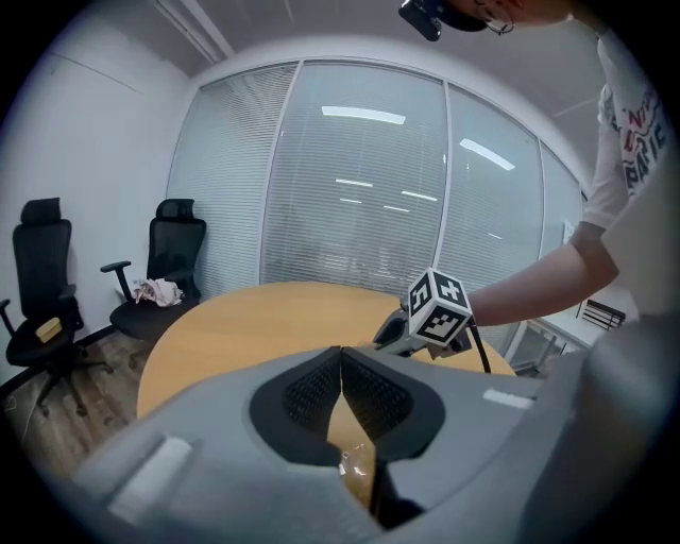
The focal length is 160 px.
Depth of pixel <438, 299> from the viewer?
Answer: 0.174 m
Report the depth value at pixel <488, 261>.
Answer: 0.909 m
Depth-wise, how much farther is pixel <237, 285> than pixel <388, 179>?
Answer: 0.189 m
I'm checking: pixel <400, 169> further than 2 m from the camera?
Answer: no
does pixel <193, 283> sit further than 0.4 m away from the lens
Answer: yes
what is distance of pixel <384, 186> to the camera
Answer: 0.880 m
